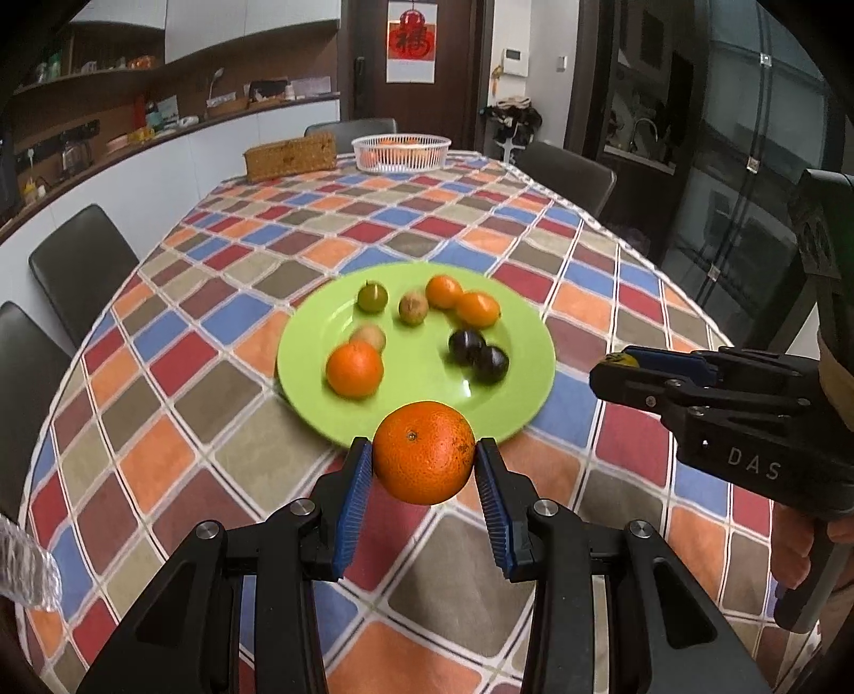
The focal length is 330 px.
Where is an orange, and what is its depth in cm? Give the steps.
Pixel: (425, 442)
Edges: (424, 401), (424, 505)
Span in the image = 505 - 401 = 104 px
Actual span ≈ 3.7 cm
Depth = focal length × actual span / span in the image = 330 × 3.7 / 104 = 11.7 cm
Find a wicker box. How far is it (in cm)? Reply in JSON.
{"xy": [313, 152], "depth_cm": 70.2}
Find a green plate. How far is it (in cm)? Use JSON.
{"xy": [419, 372], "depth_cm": 24.8}
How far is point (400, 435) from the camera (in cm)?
11.0
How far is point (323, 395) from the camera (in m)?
0.22
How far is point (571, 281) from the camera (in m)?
0.37
